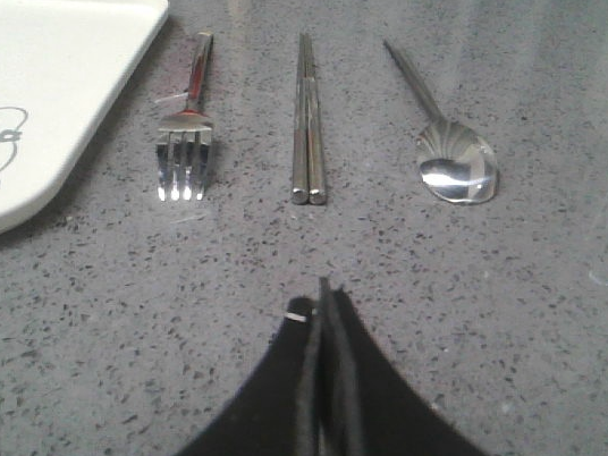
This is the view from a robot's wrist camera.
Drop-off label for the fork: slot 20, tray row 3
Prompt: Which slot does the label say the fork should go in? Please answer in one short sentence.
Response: The fork should go in slot 20.

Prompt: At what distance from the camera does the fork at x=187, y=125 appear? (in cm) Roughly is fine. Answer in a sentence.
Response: The camera's distance to the fork at x=187, y=125 comes out to 26 centimeters.

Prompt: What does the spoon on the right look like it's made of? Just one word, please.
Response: Metal

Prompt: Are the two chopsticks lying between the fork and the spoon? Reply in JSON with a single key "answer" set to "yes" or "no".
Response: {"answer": "yes"}

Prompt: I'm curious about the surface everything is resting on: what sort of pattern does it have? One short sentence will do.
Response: It is grey with dark and light speckles all over.

